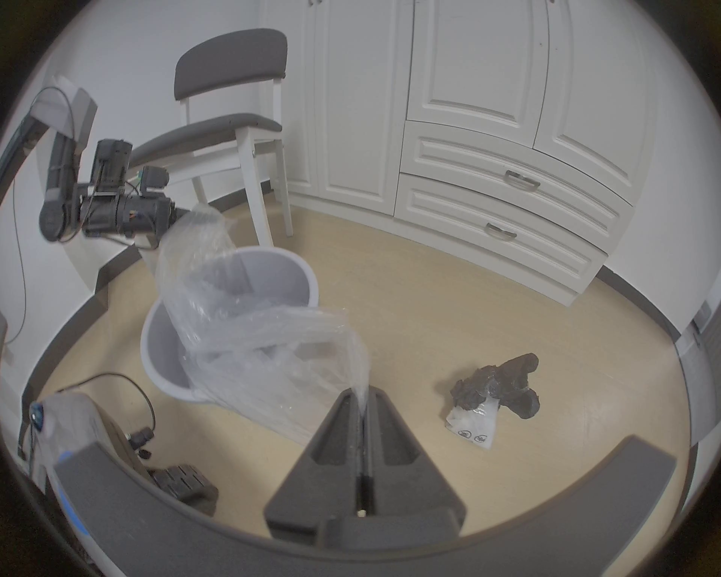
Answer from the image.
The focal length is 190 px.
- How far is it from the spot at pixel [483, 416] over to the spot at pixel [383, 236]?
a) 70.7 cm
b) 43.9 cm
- a) 70.7 cm
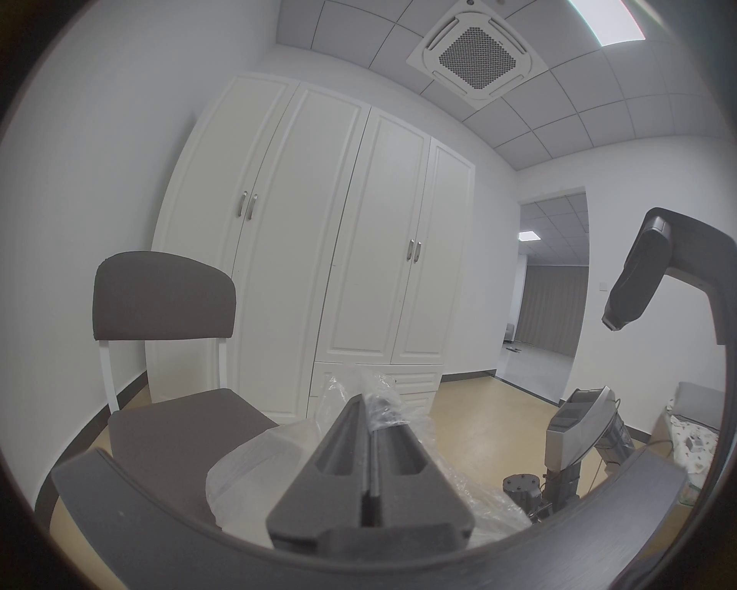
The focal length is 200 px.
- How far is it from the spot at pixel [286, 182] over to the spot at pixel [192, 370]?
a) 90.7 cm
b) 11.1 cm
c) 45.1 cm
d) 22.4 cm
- a) 90.7 cm
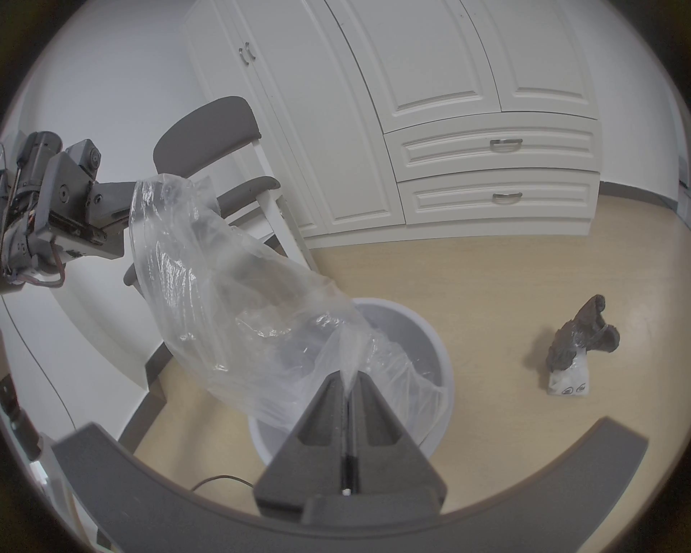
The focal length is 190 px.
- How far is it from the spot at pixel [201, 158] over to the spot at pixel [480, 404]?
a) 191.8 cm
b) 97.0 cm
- b) 97.0 cm
